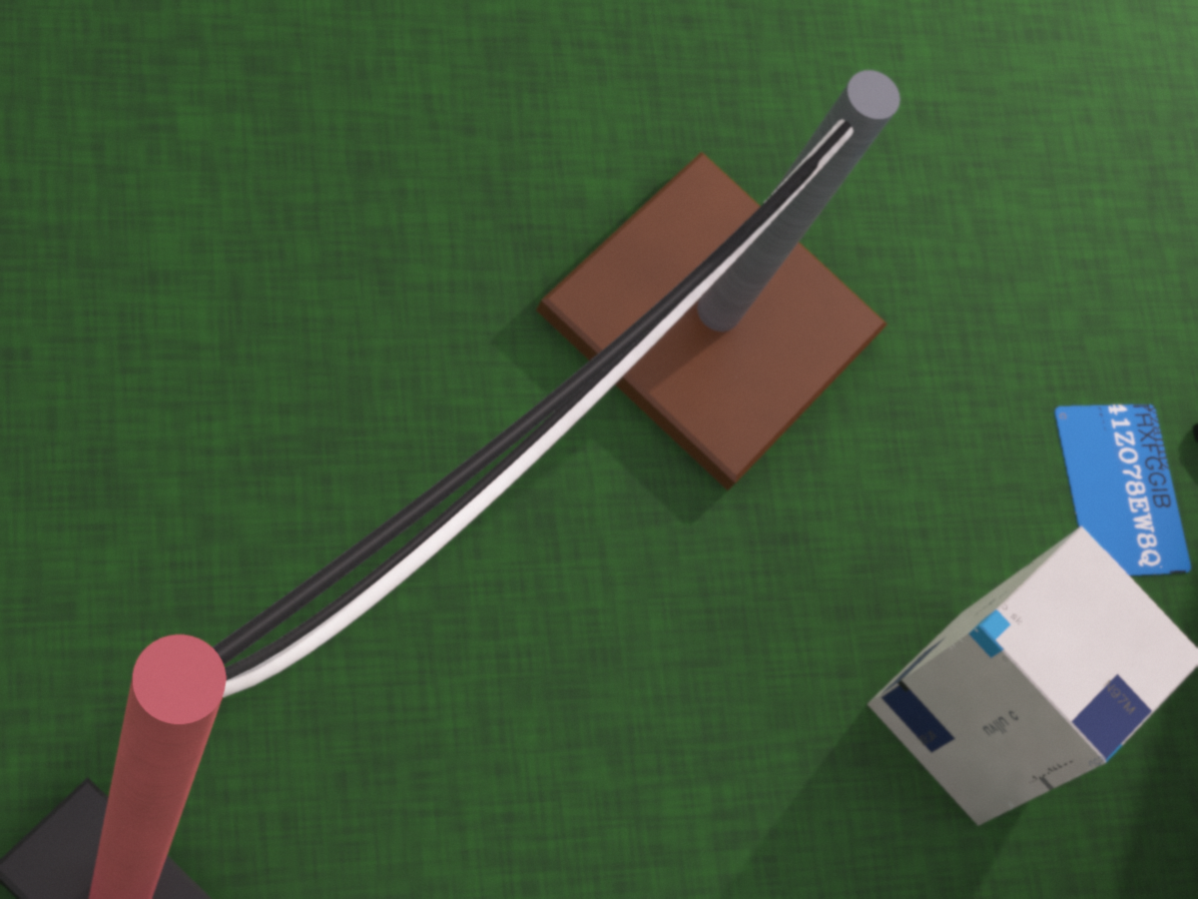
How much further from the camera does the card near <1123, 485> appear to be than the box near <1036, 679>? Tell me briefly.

18.7 cm behind.

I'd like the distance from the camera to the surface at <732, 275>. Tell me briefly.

About 94.9 cm from the camera.

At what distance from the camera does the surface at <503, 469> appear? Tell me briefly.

Maybe 76.0 cm.

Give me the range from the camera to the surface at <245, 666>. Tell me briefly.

Roughly 61.1 cm from the viewpoint.

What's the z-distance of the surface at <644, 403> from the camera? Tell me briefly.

Estimated at 97.6 cm.

